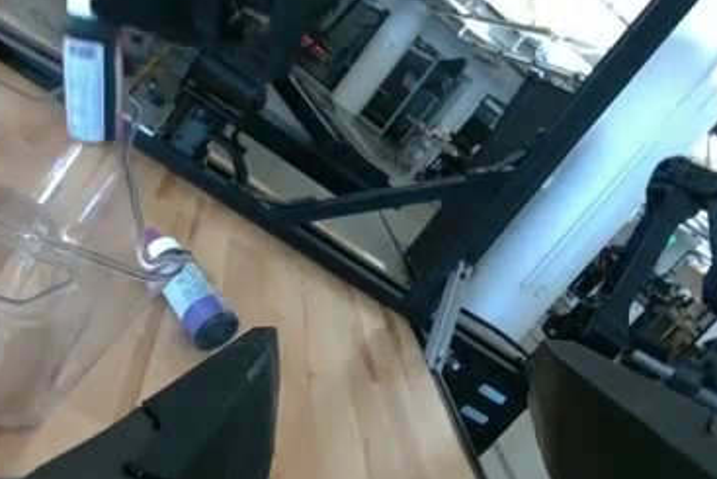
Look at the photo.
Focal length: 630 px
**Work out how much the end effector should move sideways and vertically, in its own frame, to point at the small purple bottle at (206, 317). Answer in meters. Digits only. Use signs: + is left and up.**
[+0.110, -0.131]

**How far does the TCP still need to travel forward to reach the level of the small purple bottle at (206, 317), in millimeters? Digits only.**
286

